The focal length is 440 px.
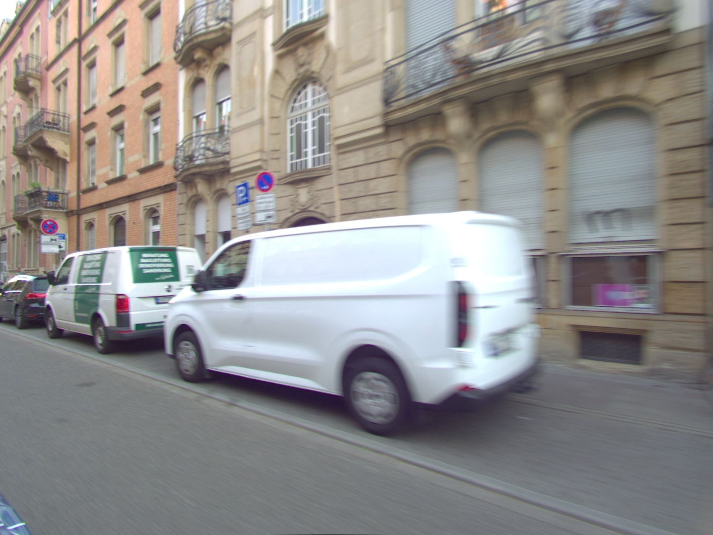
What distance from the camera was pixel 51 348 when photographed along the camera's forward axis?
339 inches

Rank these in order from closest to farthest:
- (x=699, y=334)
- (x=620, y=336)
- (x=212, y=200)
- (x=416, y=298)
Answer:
1. (x=416, y=298)
2. (x=699, y=334)
3. (x=620, y=336)
4. (x=212, y=200)

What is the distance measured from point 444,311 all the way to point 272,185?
18.2ft

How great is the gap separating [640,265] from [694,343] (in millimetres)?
1094

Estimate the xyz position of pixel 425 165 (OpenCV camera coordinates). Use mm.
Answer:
(1272, -1856, 8403)

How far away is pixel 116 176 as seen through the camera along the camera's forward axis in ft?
56.5

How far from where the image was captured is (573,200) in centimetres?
679

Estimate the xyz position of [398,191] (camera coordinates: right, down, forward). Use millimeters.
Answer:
(790, -1408, 8518)

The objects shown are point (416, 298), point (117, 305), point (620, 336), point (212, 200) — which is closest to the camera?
point (416, 298)

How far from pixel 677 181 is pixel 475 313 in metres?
4.07

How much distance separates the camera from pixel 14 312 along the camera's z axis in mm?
11665

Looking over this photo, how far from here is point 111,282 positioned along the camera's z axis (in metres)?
7.42

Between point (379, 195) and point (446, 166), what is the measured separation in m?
1.34

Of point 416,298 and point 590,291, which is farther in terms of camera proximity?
point 590,291

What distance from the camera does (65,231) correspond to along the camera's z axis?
1968 centimetres

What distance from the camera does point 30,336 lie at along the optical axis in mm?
10140

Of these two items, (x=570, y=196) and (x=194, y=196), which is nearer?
(x=570, y=196)

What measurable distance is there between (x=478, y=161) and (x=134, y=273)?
621 centimetres

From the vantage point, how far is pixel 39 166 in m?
22.7

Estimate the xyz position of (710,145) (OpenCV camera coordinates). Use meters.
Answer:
(4.28, -1.44, 5.63)

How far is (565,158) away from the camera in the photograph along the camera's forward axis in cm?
676

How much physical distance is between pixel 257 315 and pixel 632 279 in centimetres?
498

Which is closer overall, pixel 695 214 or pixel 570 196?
pixel 695 214
